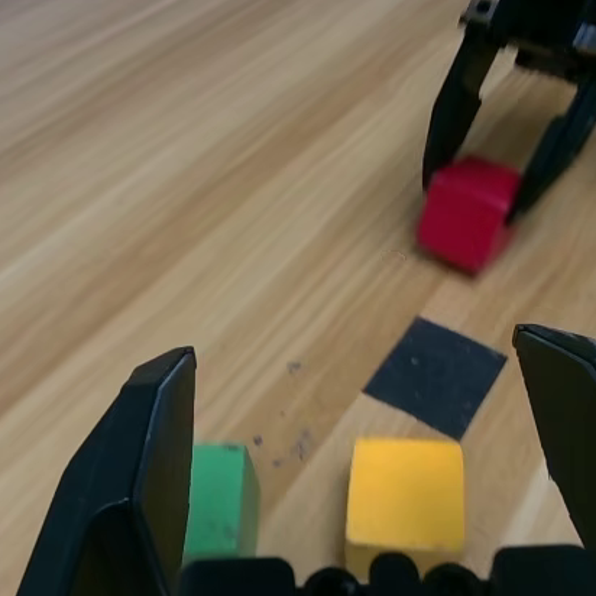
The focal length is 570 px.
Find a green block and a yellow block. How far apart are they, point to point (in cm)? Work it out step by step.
Green block: at (216, 501), depth ≈ 18.9 cm
Yellow block: at (405, 489), depth ≈ 19.1 cm
Difference across the image ≈ 6.3 cm
Depth difference = 19.1 − 18.9 = 0.2 cm
Total distance = √(difference across the image² + depth difference²) = √(6.3² + 0.2²) = 6.3 cm
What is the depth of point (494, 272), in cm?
30.7
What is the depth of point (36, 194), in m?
0.369
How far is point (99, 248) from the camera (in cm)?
33.7
